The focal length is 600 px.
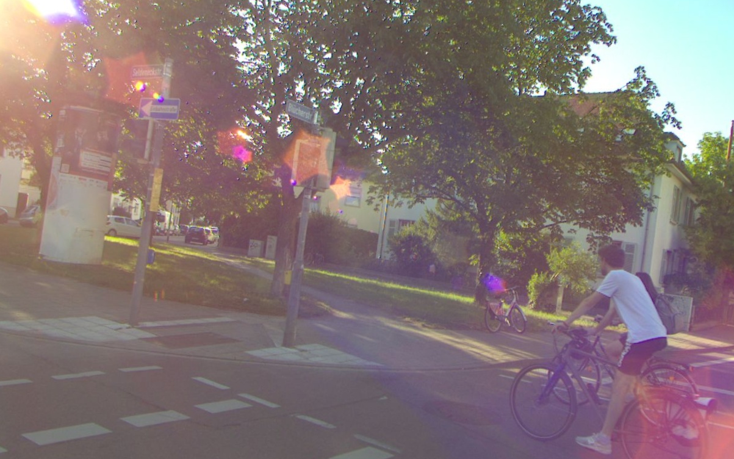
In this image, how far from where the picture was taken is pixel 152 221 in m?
34.1

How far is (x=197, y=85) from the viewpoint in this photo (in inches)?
567

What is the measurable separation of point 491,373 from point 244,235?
116 ft

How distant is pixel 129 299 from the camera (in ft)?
37.8

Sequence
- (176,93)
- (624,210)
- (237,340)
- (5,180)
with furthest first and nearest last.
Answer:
(5,180), (624,210), (176,93), (237,340)

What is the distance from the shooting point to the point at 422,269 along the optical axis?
33530 mm

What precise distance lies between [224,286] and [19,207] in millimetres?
40765

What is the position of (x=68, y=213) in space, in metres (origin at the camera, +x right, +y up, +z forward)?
(-6.97, 0.35, 14.35)

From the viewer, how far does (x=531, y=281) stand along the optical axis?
1134 inches

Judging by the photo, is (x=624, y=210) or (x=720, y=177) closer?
(x=624, y=210)

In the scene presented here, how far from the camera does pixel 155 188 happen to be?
3115 cm

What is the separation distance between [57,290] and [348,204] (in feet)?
138

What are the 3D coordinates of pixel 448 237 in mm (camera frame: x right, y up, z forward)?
(4828, -492, 35358)

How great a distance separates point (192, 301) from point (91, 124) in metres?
5.39

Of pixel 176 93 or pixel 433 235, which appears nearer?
pixel 176 93

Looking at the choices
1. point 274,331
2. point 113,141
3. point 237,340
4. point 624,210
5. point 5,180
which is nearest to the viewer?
point 237,340

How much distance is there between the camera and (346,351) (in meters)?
9.21

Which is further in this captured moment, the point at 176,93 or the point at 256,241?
the point at 256,241

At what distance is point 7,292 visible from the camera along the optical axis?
35.1ft

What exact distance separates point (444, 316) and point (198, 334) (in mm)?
8019

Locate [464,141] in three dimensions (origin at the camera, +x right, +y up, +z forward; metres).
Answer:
(2.12, 1.84, 13.14)

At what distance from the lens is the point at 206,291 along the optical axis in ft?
46.1

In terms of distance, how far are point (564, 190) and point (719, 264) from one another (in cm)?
1987
